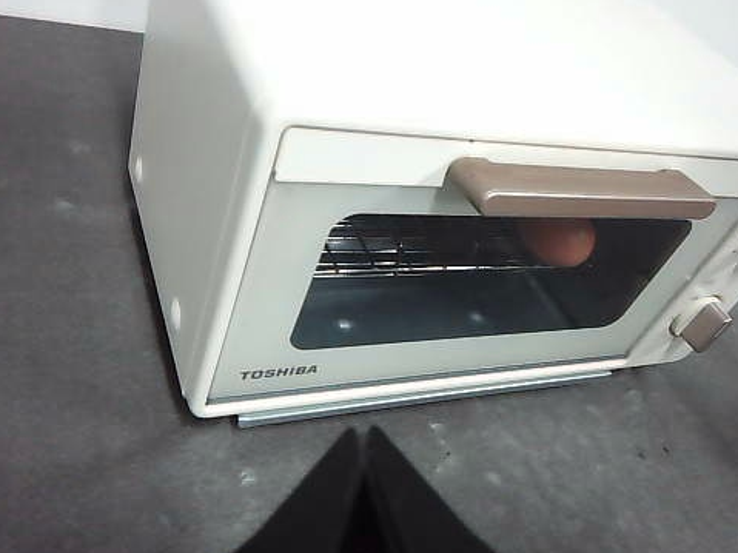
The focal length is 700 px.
Question: Along the viewing direction, how far away is the spot at (347, 134)? Use inches. A rough figure will do. Write numbers in words.
Answer: Ten inches.

Question: Along the viewing direction, how far away is the spot at (385, 185)? Use inches. A rough figure will do. Write numbers in words.
Answer: Eleven inches.

Question: Along the viewing direction, how far away is the spot at (236, 171)? Use inches. A rough figure will do. Write numbers in words.
Answer: Ten inches.

Question: Along the viewing direction, how far away is the spot at (584, 482)? Use inches. A rough figure will do. Write numbers in words.
Answer: Seventeen inches.

